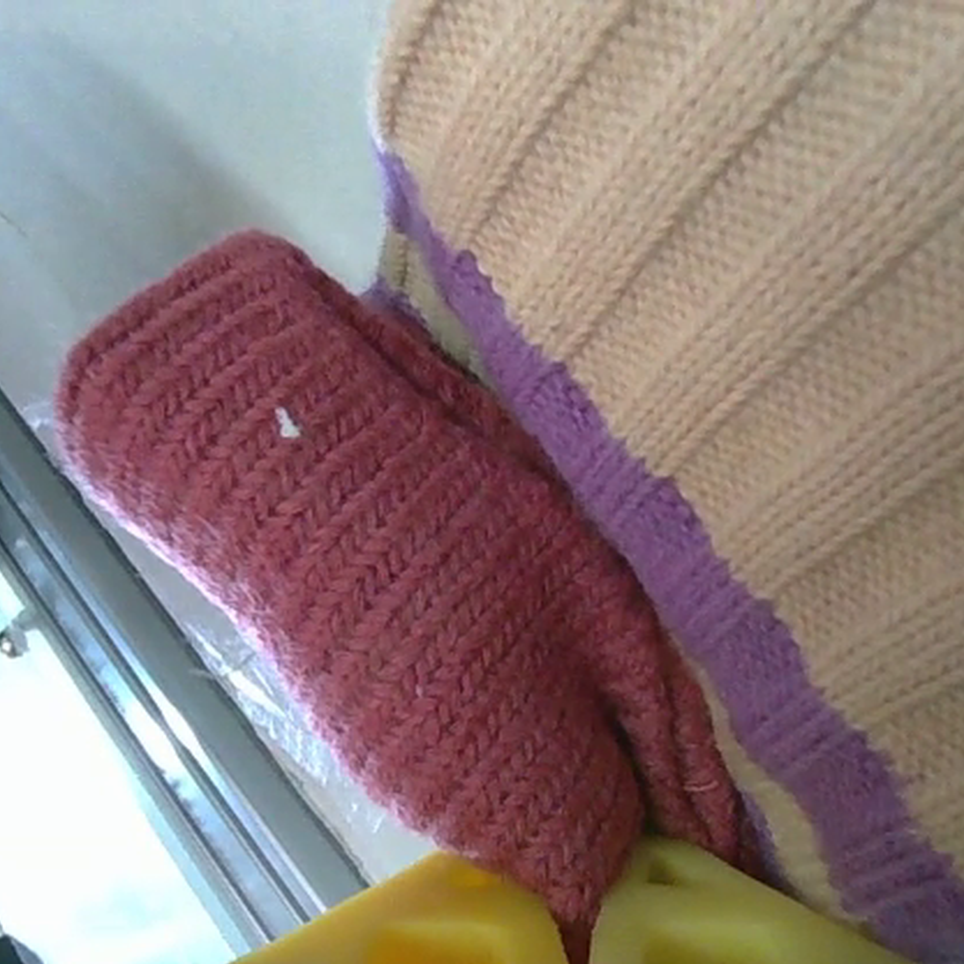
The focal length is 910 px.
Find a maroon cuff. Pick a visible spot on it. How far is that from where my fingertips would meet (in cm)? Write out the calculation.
Where the fingertips would meet: pixel (579, 879), depth ≈ 9.4 cm
Maroon cuff: pixel (375, 590), depth ≈ 7.3 cm
Forward = object depth − fingertip depth = 7.3 − 9.4 = -2.1 cm
Right of the fingertips ≈ -1.7 cm
Down from the fingertips ≈ -3.1 cm
Straight-line distance = √(forward² + right² + down²) = √((-2.1)² + (-1.7)² + (-3.1)²) = 4.1 cm
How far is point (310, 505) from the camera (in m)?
0.073
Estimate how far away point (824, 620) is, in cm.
6.5
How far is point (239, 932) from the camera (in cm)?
24.1
